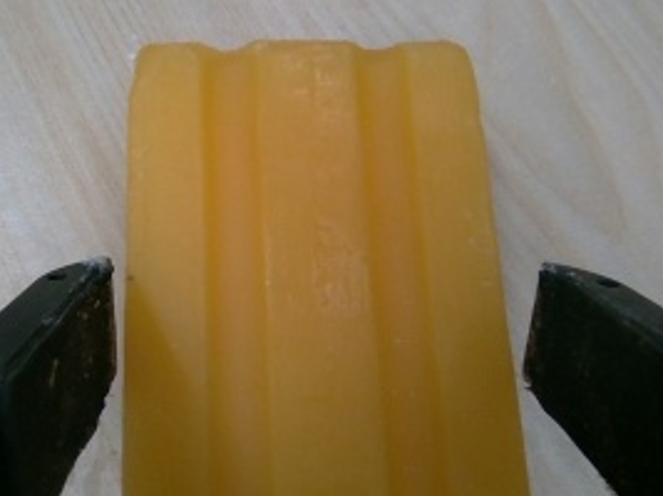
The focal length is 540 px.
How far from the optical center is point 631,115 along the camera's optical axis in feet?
0.503

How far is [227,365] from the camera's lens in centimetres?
9.8

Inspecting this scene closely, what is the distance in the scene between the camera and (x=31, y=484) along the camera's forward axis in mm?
61

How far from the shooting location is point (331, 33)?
0.145 meters

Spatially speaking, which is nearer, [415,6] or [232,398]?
[232,398]

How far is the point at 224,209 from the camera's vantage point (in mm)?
104

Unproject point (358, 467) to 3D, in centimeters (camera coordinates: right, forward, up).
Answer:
(0.5, 9.8, -4.0)

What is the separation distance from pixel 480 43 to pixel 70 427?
5.37 inches

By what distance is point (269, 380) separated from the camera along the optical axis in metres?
0.099

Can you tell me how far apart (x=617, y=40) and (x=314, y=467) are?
14.0cm

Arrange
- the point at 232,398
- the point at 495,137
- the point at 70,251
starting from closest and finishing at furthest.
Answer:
the point at 232,398, the point at 70,251, the point at 495,137

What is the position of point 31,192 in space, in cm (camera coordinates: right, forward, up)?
(-7.4, 12.4, 1.4)

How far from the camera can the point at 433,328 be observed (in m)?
0.105

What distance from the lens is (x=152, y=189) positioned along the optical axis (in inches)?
3.76

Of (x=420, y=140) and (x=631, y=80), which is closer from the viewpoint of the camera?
(x=420, y=140)

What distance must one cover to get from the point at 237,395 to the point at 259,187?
0.040m

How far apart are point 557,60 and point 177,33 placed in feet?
0.336

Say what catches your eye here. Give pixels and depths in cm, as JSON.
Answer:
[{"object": "yellow block", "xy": [319, 311], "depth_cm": 10.2}]
